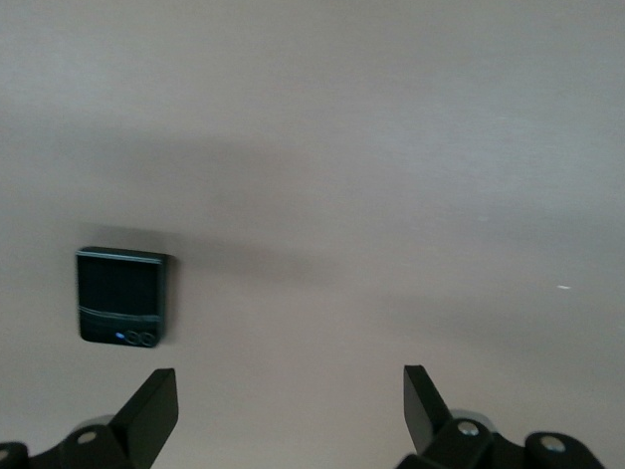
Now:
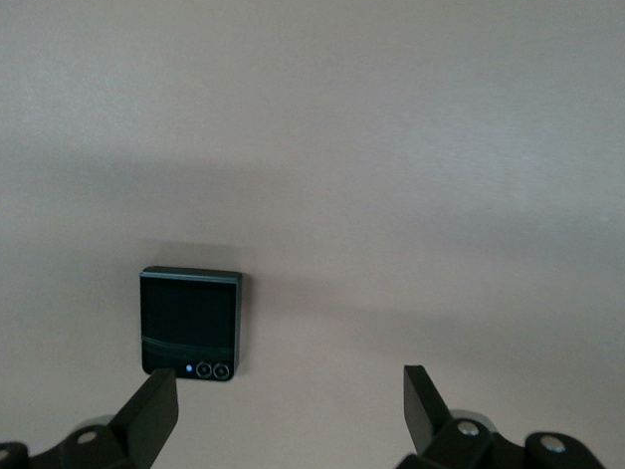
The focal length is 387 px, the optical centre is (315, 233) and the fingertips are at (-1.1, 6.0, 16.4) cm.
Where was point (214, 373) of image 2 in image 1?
[141, 341]
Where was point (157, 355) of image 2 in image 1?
[93, 324]
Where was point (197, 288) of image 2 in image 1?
[126, 267]
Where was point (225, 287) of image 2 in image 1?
[151, 266]
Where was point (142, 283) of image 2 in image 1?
[79, 260]
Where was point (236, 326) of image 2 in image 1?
[159, 300]
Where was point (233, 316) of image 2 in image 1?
[156, 292]
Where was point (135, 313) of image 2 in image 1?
[71, 283]
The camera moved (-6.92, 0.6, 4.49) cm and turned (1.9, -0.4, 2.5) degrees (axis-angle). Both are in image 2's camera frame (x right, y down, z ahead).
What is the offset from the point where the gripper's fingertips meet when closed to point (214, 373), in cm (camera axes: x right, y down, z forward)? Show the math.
In image 1: (141, 341)
Lens distortion: small
With the camera's turn undone = (141, 341) rotated by (-1.9, 0.4, -2.5) degrees = (148, 362)
Disparity in x = 148 - 214 = -66 px
Pixels from centre = 148 - 315 = -167 px
Depth = (focal length * move right - pixels from centre * move ahead) / disparity = (387 * (-6.92) - (-167) * 4.49) / (-66) = (-2678.04 - (-749.83)) / (-66) = -1928.21 / (-66) = 29.2 cm
Right of the camera ~ -7.7 cm
Down from the camera ~ 10.7 cm
From the fingertips = (right, down, depth) - fingertips = (-7.7, 10.7, 29.2) - (-1.1, 6.0, 16.4) = (-6.6, 4.7, 12.8) cm
Between the fingers? no
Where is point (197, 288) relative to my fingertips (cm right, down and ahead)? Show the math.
In image 1: (126, 267)
Lens distortion: small
With the camera's turn undone = (126, 267) rotated by (-1.9, 0.4, -2.5) degrees = (131, 288)
Disparity in x = 131 - 197 = -66 px
Pixels from centre = 131 - 315 = -184 px
Depth = (focal length * move right - pixels from centre * move ahead) / disparity = (387 * (-6.92) - (-184) * 4.49) / (-66) = (-2678.04 - (-826.16)) / (-66) = -1851.88 / (-66) = 28.1 cm
Right of the camera = (x - centre x) * depth / focal length = (197 - 315) * 28.1 / 387 = -8.6 cm
Down from the camera = (y - centre y) * depth / focal length = (288 - 233) * 28.1 / 387 = 4.0 cm
From the fingertips = (right, down, depth) - fingertips = (-8.6, 4.0, 28.1) - (-1.1, 6.0, 16.4) = (-7.5, -2.0, 11.7) cm
Between the fingers? no
